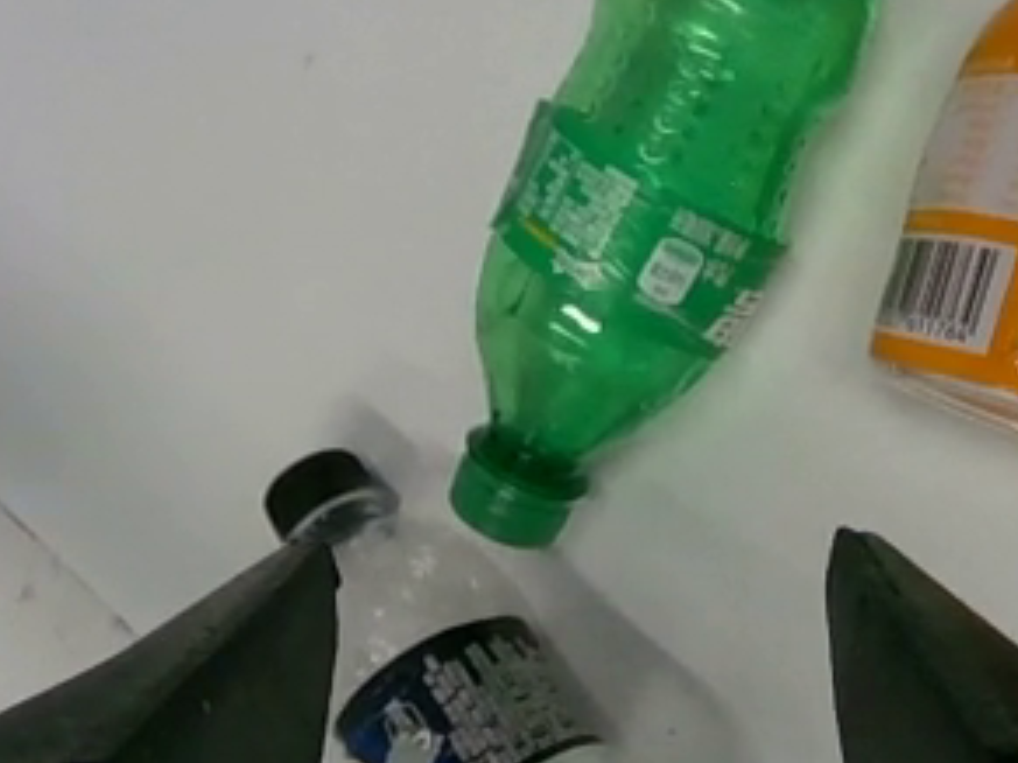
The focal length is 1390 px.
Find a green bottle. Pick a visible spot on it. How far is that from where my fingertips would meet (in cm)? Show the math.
Where the fingertips would meet: pixel (580, 564), depth ≈ 14.9 cm
Green bottle: pixel (634, 253), depth ≈ 29.1 cm
Ahead = object depth - fingertip depth = 29.1 - 14.9 = 14.2 cm
Right of the fingertips ≈ 0.6 cm
Down from the fingertips ≈ -4.7 cm
Distance = √(ahead² + right² + down²) = √(14.2² + 0.6² + (-4.7)²) = 15.0 cm
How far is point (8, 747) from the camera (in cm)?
9.0
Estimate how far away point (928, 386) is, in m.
0.28
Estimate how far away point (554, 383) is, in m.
0.31
